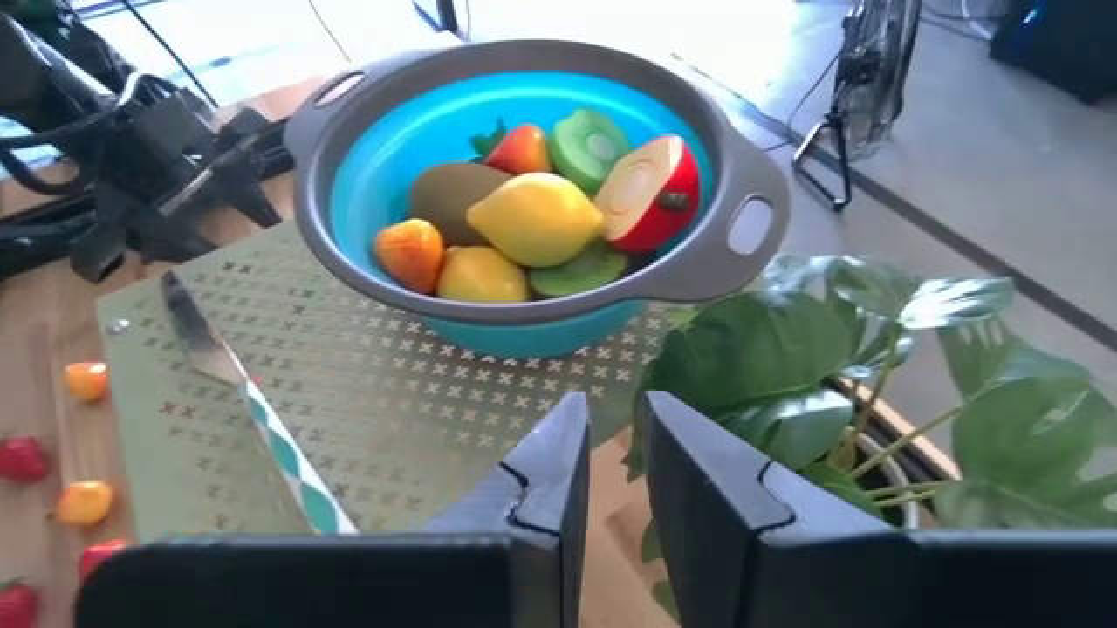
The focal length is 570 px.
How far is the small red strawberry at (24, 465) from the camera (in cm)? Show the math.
Actual size: about 3.3 cm
Opposite edges: (24, 436), (24, 482)
Size in pixels = 482 - 436 = 46 px
Depth = focal length * actual size / size in pixels = 570 * 3.3 / 46 = 40.9 cm
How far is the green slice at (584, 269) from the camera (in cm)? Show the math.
Actual size: about 4.3 cm
Opposite edges: (536, 290), (621, 254)
Size in pixels = sqrt((621 - 536)^2 + (290 - 254)^2) = 92 px
Depth = focal length * actual size / size in pixels = 570 * 4.3 / 92 = 26.6 cm
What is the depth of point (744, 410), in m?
0.197
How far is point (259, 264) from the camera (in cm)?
32.7
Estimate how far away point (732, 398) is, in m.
0.207
